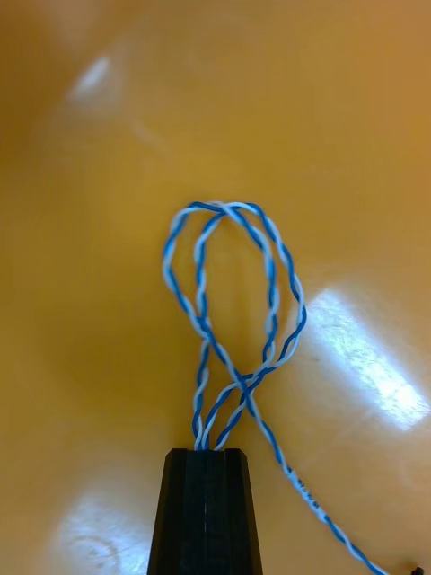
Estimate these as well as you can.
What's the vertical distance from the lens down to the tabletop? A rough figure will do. 10 centimetres
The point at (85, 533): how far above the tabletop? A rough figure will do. 0 centimetres
